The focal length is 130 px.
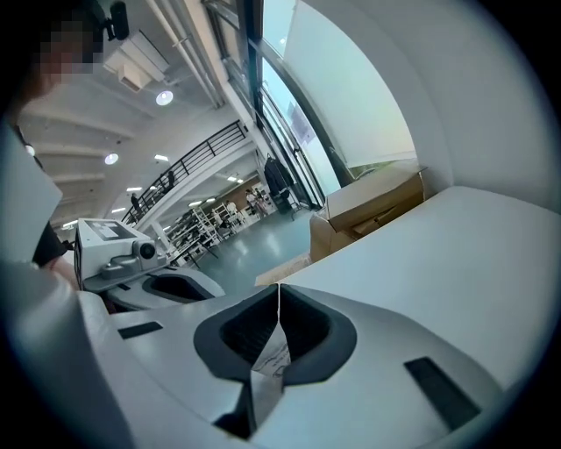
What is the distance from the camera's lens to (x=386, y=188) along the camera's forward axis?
265mm

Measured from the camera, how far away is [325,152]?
1.130 meters

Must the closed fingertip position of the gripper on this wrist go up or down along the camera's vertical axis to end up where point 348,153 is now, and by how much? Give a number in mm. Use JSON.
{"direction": "up", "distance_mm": 640}

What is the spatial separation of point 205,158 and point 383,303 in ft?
17.887

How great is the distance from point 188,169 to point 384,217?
560.0 centimetres

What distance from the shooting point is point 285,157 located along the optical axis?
100.19 inches

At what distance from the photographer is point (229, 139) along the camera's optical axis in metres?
4.090

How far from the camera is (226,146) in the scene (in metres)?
4.145

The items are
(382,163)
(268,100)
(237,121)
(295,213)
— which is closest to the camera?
(382,163)

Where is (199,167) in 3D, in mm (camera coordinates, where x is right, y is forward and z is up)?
(-2860, 4052, 1940)

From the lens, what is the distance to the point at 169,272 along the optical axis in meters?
0.112

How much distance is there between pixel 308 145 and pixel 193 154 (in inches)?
182.00

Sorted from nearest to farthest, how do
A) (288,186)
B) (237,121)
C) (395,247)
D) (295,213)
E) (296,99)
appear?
(395,247), (296,99), (288,186), (295,213), (237,121)

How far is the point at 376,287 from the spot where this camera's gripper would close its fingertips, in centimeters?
14.5

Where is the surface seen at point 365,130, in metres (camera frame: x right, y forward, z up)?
(0.550, 0.674, 0.599)

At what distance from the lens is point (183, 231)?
468.3 centimetres

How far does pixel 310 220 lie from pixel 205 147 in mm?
5181

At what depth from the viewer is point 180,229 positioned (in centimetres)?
472.7

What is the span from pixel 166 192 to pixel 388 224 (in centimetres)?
627.8

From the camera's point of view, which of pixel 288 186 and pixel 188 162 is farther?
pixel 188 162

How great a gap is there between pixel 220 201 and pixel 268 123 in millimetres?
3756

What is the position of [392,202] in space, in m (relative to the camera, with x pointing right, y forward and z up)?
(0.261, 0.254, 0.047)

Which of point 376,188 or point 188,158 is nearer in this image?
point 376,188

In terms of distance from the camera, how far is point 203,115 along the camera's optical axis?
3.591 metres

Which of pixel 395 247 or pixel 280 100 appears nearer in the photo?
pixel 395 247

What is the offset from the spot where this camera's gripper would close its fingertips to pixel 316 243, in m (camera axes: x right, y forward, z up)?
(0.172, 0.493, -0.046)

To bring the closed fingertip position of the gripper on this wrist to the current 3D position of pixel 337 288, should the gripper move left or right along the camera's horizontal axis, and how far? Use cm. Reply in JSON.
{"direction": "right", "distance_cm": 9.4}
